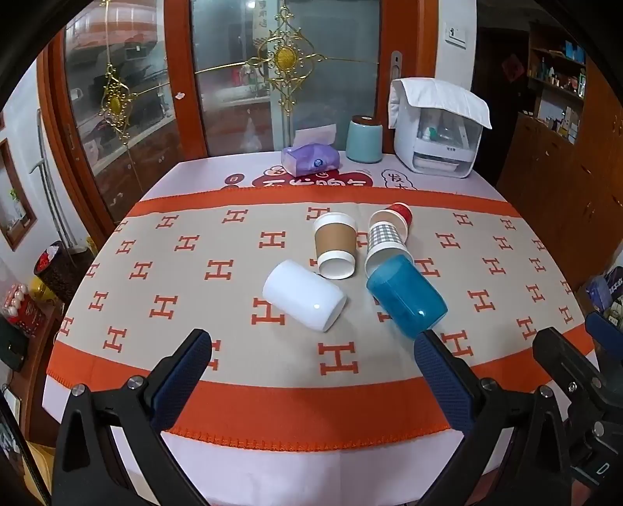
camera frame is x right, y down, z forward. where is the purple tissue pack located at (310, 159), in millimeters?
Answer: 1, -272, 581
